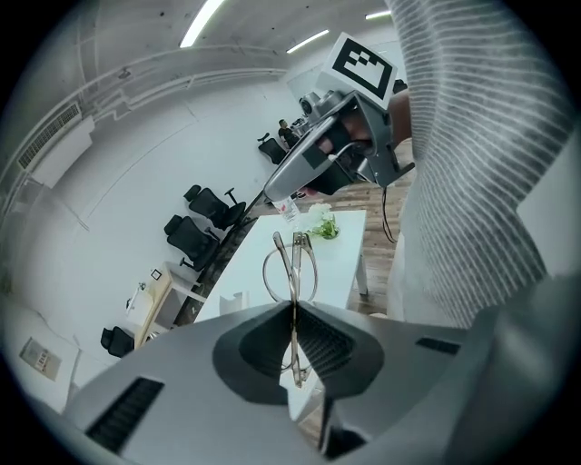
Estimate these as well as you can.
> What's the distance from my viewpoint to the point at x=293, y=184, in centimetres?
14.8 centimetres, roughly.
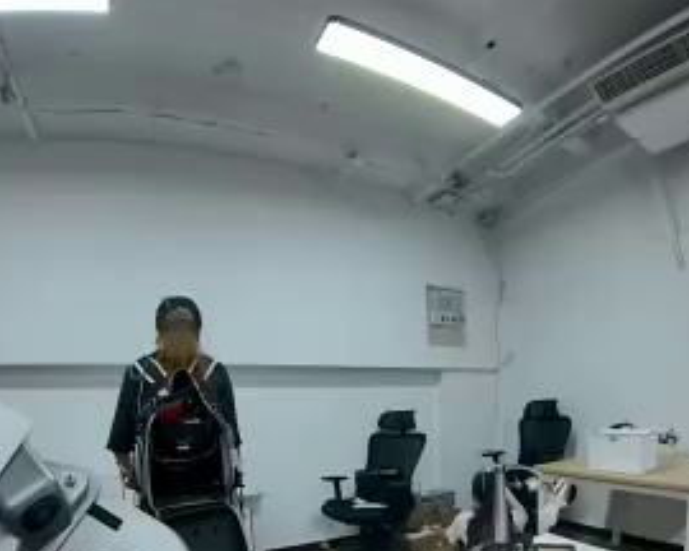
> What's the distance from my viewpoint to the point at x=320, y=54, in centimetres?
246.0 centimetres, roughly.
